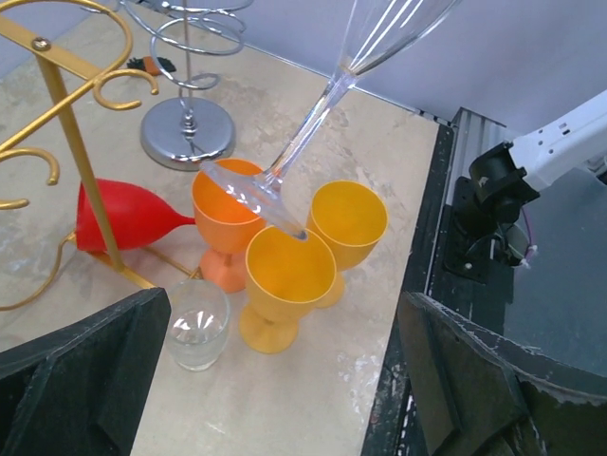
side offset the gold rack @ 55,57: 13 cm to the left
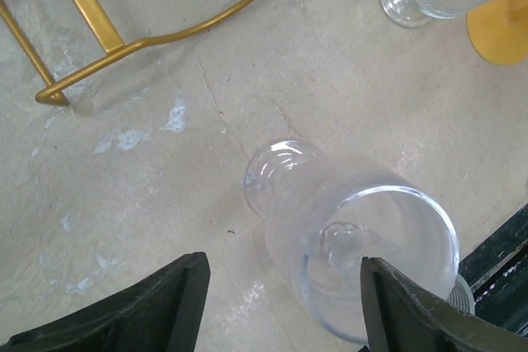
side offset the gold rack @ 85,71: 12 cm to the left
